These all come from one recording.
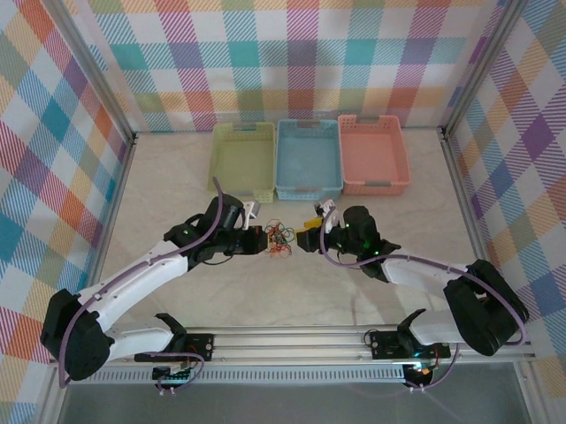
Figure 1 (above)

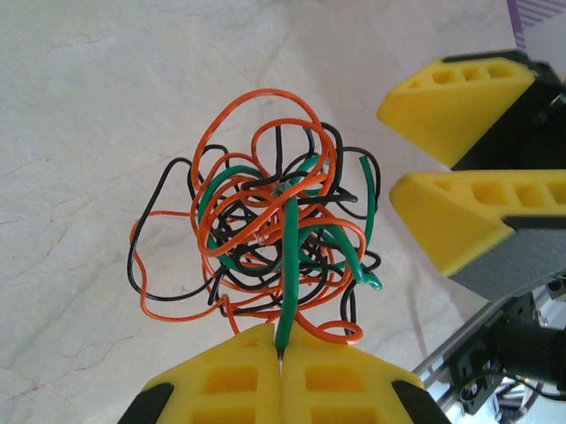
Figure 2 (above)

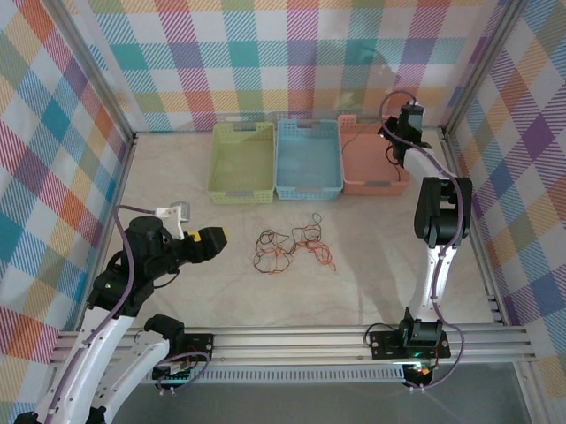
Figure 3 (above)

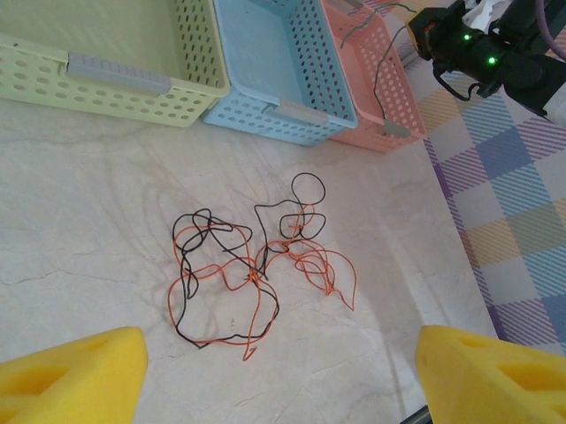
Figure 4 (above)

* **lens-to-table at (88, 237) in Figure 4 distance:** 0.30 m
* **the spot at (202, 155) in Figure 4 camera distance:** 0.40 m
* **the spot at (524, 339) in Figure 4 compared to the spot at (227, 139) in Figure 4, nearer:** the spot at (227, 139) in Figure 4
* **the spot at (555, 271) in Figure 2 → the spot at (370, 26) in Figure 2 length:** 0.31 m
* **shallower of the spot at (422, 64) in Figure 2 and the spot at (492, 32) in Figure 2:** the spot at (422, 64) in Figure 2
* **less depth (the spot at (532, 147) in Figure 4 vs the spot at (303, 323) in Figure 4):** the spot at (303, 323) in Figure 4
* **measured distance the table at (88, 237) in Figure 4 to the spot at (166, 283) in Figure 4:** 0.08 m
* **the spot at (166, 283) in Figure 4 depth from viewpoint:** 0.32 m
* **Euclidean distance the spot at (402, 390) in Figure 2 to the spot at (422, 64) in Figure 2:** 0.41 m
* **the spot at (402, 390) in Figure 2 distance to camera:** 0.06 m
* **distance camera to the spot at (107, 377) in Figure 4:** 0.07 m
